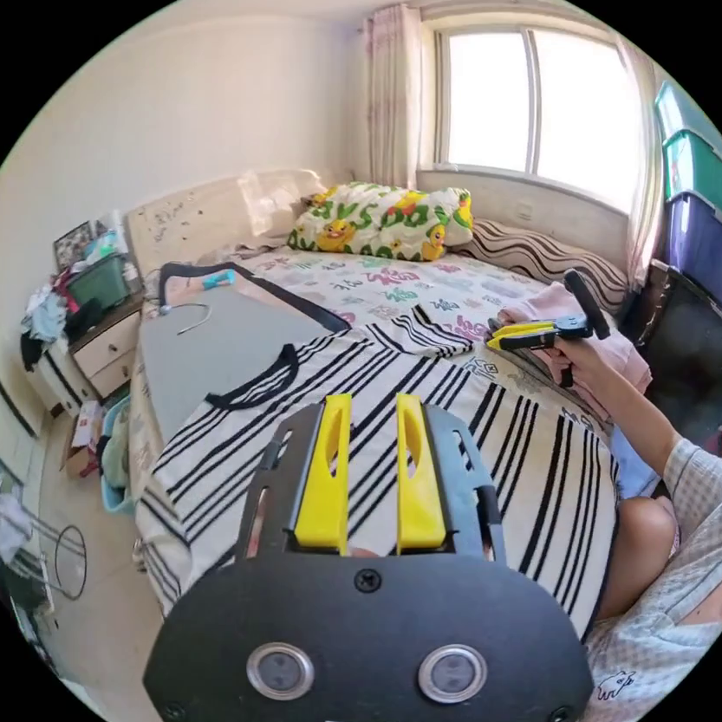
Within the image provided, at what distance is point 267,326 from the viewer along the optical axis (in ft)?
2.522

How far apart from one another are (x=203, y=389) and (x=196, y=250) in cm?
186.9

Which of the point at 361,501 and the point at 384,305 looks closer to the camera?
the point at 361,501

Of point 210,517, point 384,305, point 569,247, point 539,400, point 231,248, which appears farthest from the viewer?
point 231,248

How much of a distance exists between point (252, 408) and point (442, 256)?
4.805ft

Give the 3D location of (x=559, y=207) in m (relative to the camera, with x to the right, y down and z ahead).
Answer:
(1.381, -1.160, 1.195)

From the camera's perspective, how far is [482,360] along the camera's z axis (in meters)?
0.574

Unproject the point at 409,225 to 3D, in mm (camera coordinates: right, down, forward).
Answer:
(274, -805, 1316)

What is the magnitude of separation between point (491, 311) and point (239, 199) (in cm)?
228.6

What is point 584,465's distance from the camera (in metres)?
0.305

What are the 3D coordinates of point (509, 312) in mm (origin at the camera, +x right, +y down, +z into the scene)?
(384, -136, 562)

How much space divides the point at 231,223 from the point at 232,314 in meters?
1.575

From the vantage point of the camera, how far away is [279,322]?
0.782 metres

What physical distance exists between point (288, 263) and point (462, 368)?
1.295 meters

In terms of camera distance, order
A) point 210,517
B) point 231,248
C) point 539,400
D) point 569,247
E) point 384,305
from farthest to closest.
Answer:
point 231,248 > point 569,247 > point 384,305 > point 539,400 > point 210,517

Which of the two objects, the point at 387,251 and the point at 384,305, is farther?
the point at 387,251

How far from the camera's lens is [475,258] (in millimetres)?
1458

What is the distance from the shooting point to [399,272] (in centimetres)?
115.6

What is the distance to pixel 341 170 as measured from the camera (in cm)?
232.1

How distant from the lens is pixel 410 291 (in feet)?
3.066

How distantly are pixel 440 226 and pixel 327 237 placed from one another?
0.730 metres

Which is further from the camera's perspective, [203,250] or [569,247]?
[203,250]

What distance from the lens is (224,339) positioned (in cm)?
72.8
